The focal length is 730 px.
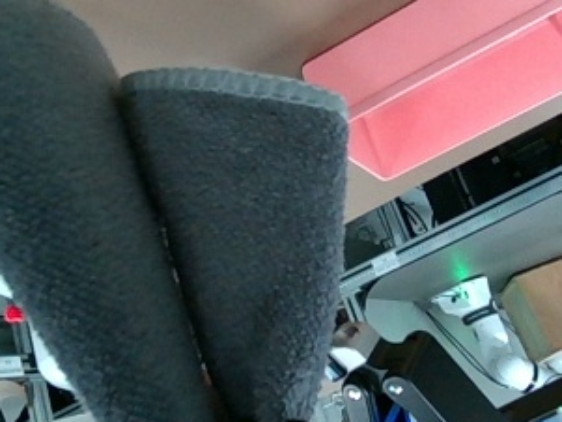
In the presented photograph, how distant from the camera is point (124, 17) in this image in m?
0.699

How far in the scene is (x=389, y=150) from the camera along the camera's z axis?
1.035m

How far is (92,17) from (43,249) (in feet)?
1.933

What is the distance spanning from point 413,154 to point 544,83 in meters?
0.203

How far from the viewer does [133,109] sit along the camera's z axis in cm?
15.2

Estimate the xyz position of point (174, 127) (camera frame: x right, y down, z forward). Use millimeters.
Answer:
(-22, -17, 151)

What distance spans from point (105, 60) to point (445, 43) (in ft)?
2.313

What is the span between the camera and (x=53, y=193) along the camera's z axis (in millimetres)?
139

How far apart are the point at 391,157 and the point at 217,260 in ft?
2.957

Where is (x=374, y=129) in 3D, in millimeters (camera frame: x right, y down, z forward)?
(135, -117, 1033)

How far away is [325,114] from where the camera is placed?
152 mm

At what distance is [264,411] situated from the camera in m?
0.158

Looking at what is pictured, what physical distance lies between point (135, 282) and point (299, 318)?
3.6 cm

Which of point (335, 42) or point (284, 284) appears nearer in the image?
point (284, 284)

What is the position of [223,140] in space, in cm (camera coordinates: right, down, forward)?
(-1.2, -1.5, 15.1)

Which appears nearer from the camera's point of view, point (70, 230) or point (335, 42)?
point (70, 230)

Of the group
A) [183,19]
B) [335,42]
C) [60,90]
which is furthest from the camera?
[335,42]

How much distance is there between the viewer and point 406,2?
83.0 centimetres

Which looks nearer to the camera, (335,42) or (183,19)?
(183,19)

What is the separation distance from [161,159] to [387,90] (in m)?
0.697

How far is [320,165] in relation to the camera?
0.504ft

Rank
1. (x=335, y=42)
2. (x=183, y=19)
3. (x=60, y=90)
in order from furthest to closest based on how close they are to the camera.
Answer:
1. (x=335, y=42)
2. (x=183, y=19)
3. (x=60, y=90)

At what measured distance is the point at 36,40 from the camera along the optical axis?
0.448ft
